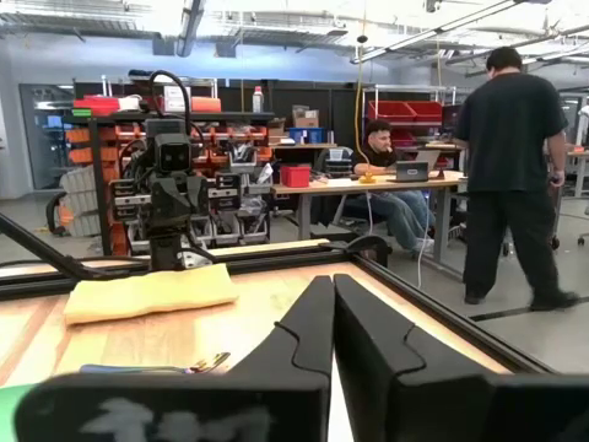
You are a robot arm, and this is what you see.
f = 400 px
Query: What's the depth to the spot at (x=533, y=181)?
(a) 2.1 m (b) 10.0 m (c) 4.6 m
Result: a
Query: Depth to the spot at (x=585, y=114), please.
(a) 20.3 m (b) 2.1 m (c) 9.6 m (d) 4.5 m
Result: d
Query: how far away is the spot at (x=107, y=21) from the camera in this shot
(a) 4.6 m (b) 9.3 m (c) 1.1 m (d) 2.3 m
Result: a
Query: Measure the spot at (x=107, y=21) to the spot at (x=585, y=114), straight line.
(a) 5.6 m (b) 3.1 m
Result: a
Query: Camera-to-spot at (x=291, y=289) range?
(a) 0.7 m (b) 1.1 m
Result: a
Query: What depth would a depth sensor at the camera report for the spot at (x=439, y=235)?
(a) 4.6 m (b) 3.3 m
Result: b
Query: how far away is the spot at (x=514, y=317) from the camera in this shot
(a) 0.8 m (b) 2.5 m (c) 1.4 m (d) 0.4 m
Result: b
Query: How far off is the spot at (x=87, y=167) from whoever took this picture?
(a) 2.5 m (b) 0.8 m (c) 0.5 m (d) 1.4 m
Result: a
